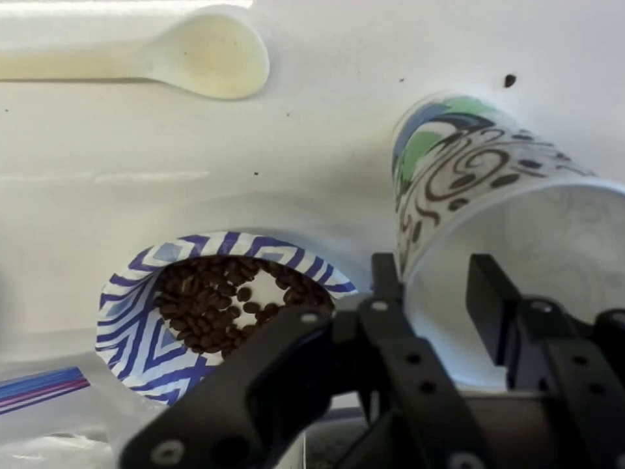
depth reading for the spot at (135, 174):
250 mm
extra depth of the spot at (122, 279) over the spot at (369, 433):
156 mm
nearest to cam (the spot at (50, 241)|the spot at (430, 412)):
the spot at (430, 412)
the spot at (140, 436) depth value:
85 mm
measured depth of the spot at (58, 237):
273 mm
